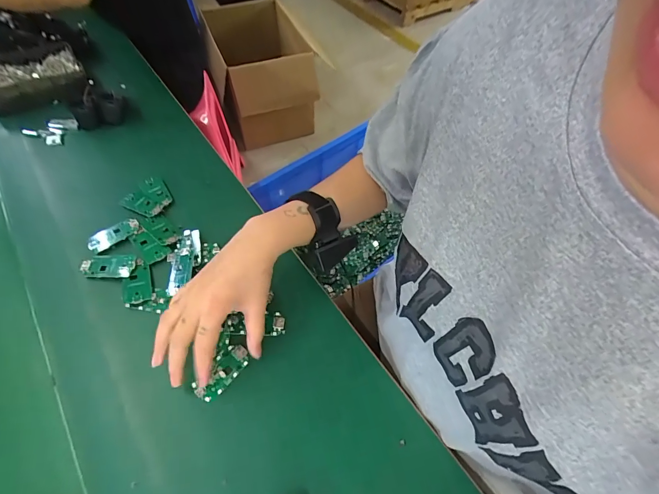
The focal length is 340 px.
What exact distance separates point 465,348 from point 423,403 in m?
0.143

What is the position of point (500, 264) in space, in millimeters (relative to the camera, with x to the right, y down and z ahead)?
(110, 11, 221)

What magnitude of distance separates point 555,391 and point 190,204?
0.475m

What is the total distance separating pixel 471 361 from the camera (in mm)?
254

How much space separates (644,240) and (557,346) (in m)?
0.073

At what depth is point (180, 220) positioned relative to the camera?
48.3 cm

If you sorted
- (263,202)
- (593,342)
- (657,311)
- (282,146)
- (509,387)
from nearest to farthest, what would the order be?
1. (657,311)
2. (593,342)
3. (509,387)
4. (263,202)
5. (282,146)

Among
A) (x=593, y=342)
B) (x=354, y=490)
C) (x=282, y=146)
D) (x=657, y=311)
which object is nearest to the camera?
(x=657, y=311)

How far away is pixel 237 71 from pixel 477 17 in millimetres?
1260

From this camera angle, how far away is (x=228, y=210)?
511 millimetres

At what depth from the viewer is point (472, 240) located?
23.8 centimetres

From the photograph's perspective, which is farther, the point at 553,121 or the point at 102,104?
the point at 102,104

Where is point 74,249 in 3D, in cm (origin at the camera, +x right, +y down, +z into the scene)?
(-33.9, 0.3, 45.3)

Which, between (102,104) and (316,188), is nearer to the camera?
(316,188)

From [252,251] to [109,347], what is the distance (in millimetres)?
199

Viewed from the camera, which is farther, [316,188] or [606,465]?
[316,188]

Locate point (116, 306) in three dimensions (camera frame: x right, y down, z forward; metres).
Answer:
(-0.253, 0.071, 0.404)

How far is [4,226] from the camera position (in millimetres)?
474

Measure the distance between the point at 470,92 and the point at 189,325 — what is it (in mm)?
311

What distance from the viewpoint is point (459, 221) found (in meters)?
0.244

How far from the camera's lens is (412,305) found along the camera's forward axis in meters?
0.293

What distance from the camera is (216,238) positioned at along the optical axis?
1.547ft

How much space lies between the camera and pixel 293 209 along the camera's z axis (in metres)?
0.392
